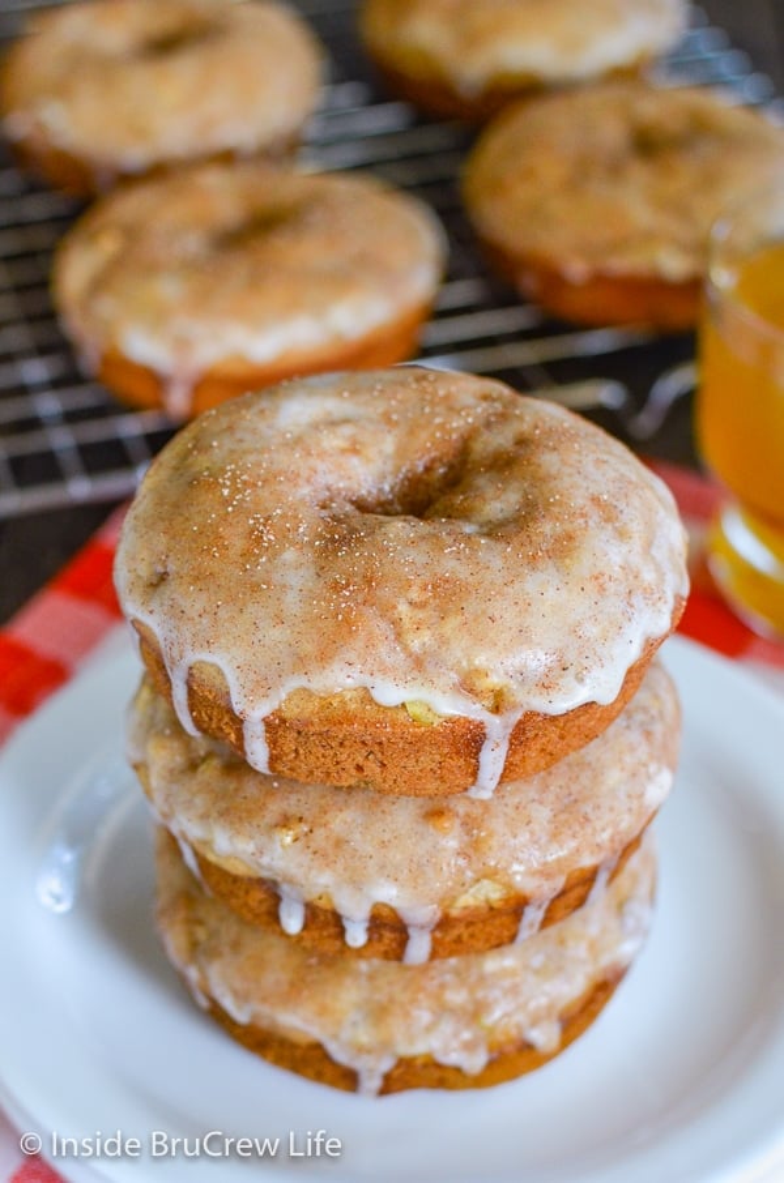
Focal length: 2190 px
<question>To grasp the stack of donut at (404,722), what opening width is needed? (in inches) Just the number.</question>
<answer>3.3</answer>
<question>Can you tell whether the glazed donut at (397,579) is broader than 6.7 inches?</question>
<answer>Nope.</answer>
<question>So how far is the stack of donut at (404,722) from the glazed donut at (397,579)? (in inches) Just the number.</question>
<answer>0.8</answer>
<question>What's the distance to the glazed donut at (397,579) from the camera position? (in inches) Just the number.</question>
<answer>12.5</answer>
